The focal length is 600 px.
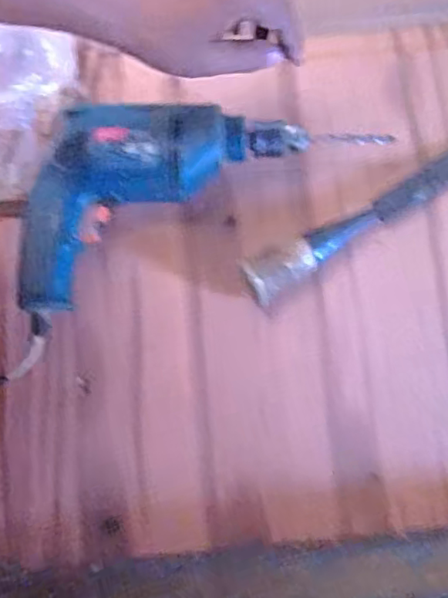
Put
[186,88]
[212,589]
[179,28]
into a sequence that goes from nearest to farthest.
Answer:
[179,28] → [212,589] → [186,88]

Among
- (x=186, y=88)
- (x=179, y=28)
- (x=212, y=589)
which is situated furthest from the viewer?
(x=186, y=88)

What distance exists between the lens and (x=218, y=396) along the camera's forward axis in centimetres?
51.0

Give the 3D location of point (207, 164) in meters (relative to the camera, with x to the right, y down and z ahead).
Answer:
(-0.013, -0.111, 0.490)

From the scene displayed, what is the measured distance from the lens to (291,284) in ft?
1.649

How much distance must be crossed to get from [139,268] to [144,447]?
15.0 cm

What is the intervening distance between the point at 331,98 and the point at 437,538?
0.388 meters

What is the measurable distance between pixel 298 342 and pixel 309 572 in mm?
180

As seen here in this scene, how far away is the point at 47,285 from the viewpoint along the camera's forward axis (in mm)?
482

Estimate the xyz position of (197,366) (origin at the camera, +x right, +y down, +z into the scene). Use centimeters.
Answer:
(-2.3, 5.7, 51.2)

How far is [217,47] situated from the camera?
1.306 ft

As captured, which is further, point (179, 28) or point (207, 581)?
point (207, 581)

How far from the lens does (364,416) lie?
0.506 metres

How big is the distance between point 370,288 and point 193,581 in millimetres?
277

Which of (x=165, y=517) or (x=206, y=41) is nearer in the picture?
(x=206, y=41)

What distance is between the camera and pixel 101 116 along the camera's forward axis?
49.3cm

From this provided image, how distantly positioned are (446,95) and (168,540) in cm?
46.7

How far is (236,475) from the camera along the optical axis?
0.500 meters

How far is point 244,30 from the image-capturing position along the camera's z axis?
0.407m

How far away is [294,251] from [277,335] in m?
0.073

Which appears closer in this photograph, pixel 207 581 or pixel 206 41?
pixel 206 41

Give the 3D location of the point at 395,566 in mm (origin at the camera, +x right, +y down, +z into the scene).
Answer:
(134, 209, 476)

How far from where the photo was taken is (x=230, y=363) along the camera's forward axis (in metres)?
0.510
